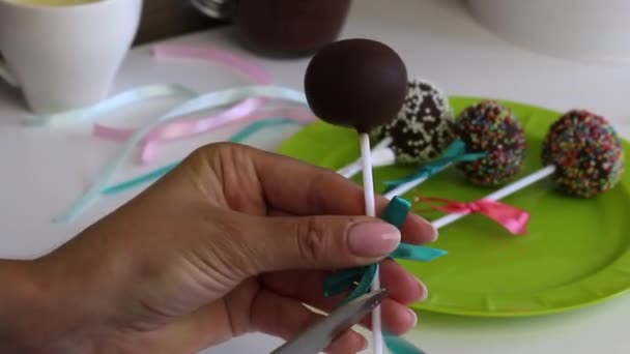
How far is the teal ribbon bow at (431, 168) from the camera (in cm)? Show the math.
Opposite edges: (386, 197), (484, 152)
Actual size ≈ 8.6 cm
Size in pixels = √((484 − 386)² + (197 − 152)²) = 108 px
Focal length ≈ 850 px
Distance = focal length × actual size / size in pixels = 850 × 8.6 / 108 = 67.7 cm
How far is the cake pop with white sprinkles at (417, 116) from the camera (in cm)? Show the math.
Opposite edges: (443, 92), (395, 159)
Actual size ≈ 6.7 cm
Size in pixels = √((443 − 395)² + (159 − 92)²) = 82 px
Distance = focal length × actual size / size in pixels = 850 × 6.7 / 82 = 69.5 cm
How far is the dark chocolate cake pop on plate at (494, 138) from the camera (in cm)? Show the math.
Opposite edges: (490, 99), (490, 187)
Actual size ≈ 6.9 cm
Size in pixels = 187 − 99 = 88 px
Distance = focal length × actual size / size in pixels = 850 × 6.9 / 88 = 66.6 cm
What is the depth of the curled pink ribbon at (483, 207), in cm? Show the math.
Opposite edges: (418, 198), (526, 227)
Actual size ≈ 8.4 cm
Size in pixels = √((526 − 418)² + (227 − 198)²) = 112 px
Distance = focal length × actual size / size in pixels = 850 × 8.4 / 112 = 63.8 cm
